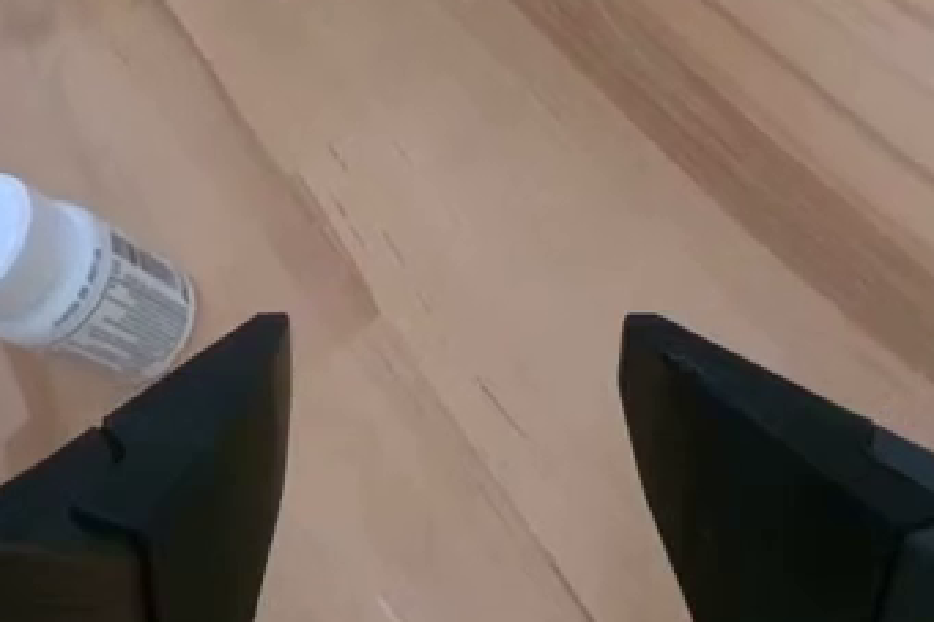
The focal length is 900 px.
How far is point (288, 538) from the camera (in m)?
0.298
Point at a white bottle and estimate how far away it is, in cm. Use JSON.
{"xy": [26, 261], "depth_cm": 26.9}
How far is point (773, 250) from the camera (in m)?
0.280
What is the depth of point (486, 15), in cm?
35.5
